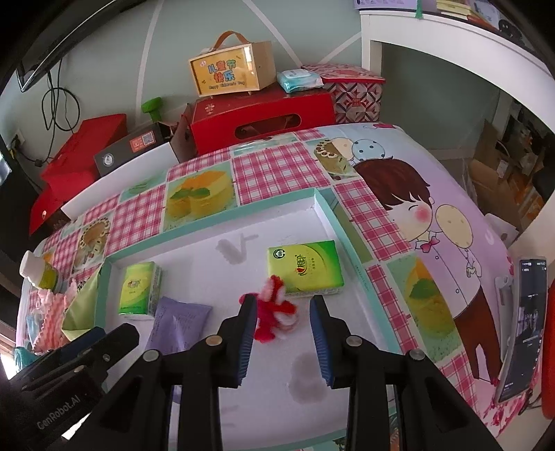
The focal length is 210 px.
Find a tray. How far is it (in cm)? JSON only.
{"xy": [261, 414], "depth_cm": 13.7}
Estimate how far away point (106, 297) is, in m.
0.20
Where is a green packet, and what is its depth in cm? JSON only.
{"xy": [309, 268], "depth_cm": 18.1}
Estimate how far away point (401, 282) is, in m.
0.18
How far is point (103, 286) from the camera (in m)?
0.20
